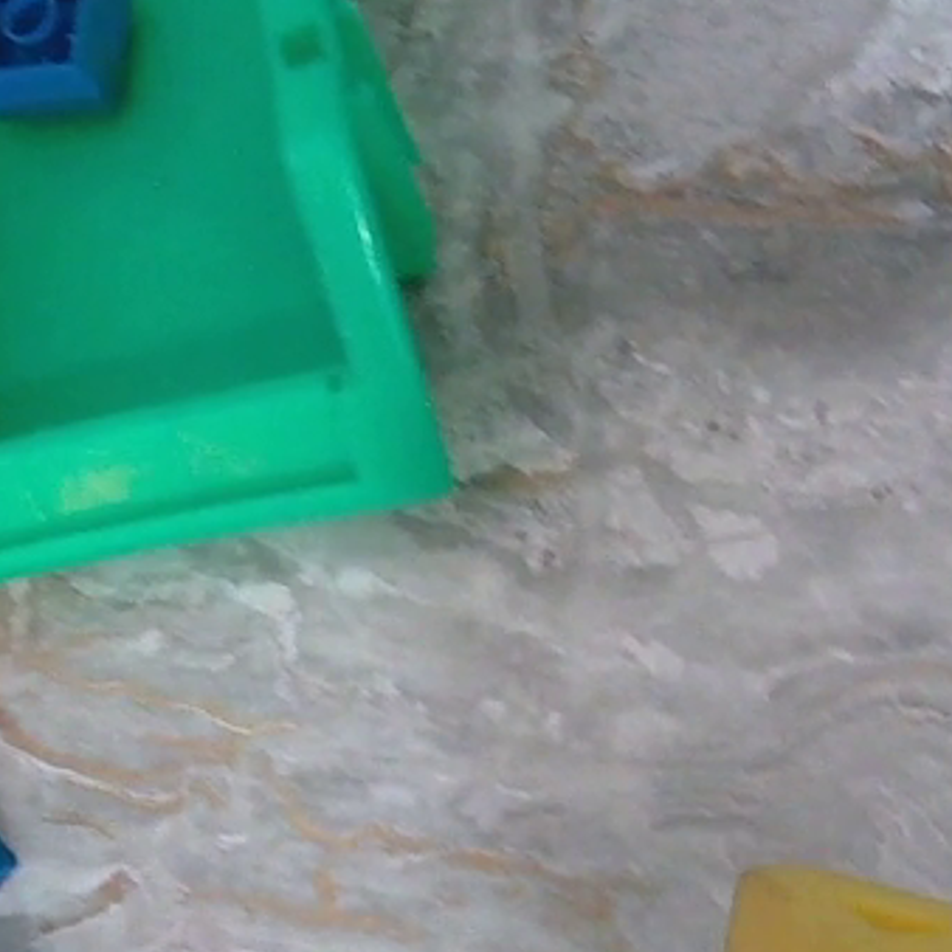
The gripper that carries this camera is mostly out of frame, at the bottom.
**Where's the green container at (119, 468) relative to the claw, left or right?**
left

